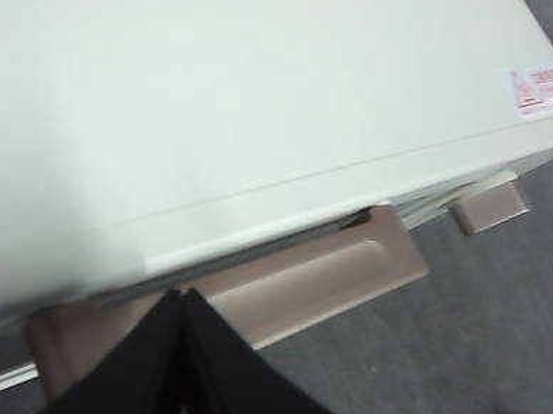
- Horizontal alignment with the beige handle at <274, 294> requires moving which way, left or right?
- right
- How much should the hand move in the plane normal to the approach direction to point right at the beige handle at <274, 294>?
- right by 0.025 m, down by 0.024 m
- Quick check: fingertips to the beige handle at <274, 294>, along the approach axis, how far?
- roughly 0.056 m
